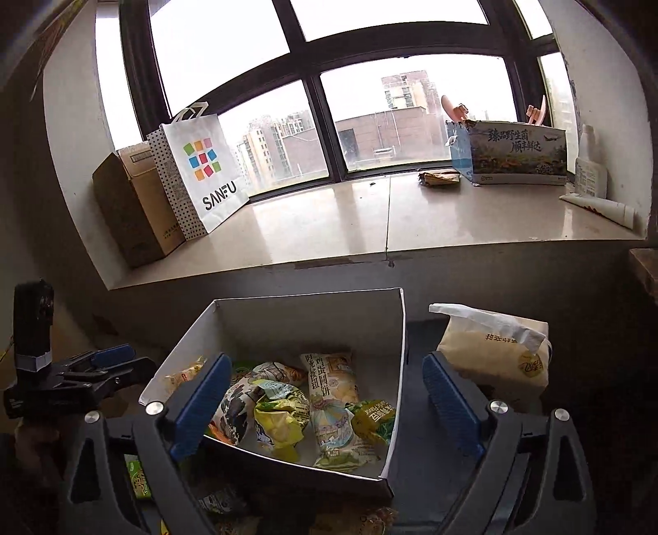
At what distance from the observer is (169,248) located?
2.307 ft

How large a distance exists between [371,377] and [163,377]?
0.281 metres

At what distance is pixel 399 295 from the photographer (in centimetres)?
28.2

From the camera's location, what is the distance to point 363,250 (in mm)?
362

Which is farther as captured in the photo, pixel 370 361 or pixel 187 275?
pixel 187 275

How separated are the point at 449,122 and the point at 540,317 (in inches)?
22.28

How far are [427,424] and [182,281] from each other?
525 mm

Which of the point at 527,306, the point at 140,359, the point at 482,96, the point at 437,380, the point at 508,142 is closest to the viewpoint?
the point at 437,380

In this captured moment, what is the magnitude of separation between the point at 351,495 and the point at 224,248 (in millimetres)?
542

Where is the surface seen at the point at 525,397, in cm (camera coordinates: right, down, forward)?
(21.2, 11.9, 18.3)

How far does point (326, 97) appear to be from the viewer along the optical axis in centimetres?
68.3

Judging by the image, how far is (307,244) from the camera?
0.436 metres

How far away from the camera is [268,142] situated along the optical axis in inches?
32.83

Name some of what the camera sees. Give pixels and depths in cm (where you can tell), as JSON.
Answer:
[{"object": "open white box", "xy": [296, 324], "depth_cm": 35.2}, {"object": "cardboard carton", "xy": [131, 205], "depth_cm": 58.9}, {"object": "white bottle", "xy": [590, 168]}, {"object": "SANFU paper bag", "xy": [205, 173], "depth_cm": 72.9}, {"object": "printed box", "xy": [518, 152], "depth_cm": 40.7}, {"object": "pale biscuit pack", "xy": [333, 407], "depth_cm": 26.1}]

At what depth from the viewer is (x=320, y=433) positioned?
23.7 cm

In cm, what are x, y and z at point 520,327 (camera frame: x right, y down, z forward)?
(16.9, 3.7, 16.9)

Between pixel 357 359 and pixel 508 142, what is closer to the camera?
pixel 357 359

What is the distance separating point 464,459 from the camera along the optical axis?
0.193 meters
